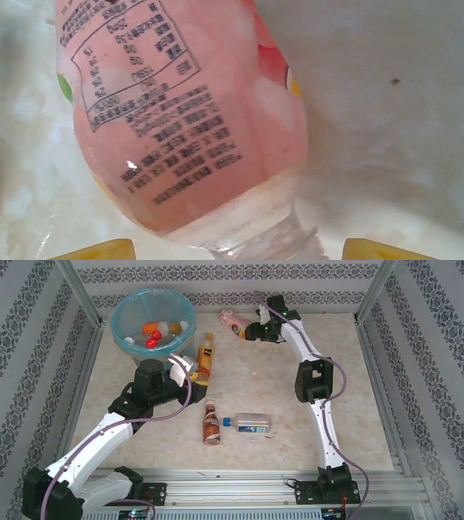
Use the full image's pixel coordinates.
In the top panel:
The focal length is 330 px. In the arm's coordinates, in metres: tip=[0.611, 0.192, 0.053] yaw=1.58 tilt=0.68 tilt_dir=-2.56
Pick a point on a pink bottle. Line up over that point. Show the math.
Pink bottle: at (186, 80)
Going straight down, the gripper lands at: (239, 255)
Error right in the image ≈ -0.001 m
Error up in the image ≈ 0.045 m
Image right, in the arm's axes = (cos(yaw), sin(yaw)) = (cos(1.58), sin(1.58)) = (-0.009, 1.000)
Image up, in the arm's axes = (-sin(yaw), cos(yaw)) = (-1.000, -0.009)
Move = error right * image right + error up * image up = -0.001 * (-0.009, 1.000) + 0.045 * (-1.000, -0.009) = (-0.045, -0.001) m
Target = tip + move = (0.611, 0.192) + (-0.045, -0.001) = (0.566, 0.191) m
Distance to move = sqrt((-0.045)^2 + (-0.001)^2) = 0.045 m
Lined up before moving (within 0.02 m)? 0.045 >= 0.02, so no
